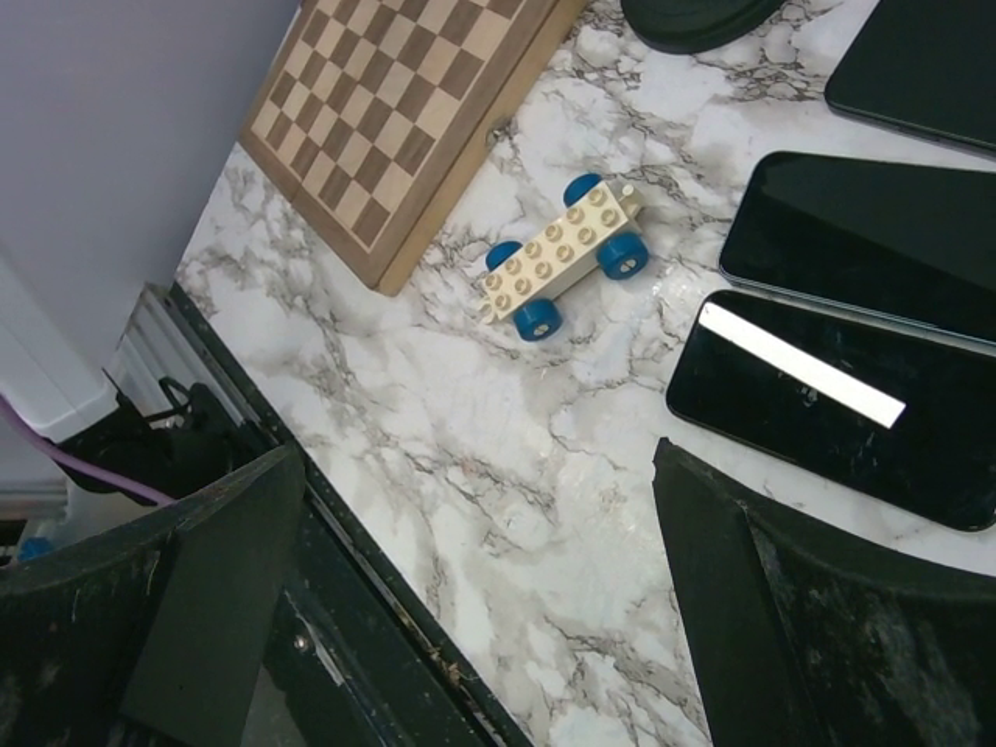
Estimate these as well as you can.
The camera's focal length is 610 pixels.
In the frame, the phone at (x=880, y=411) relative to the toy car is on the right.
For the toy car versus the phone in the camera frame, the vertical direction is up.
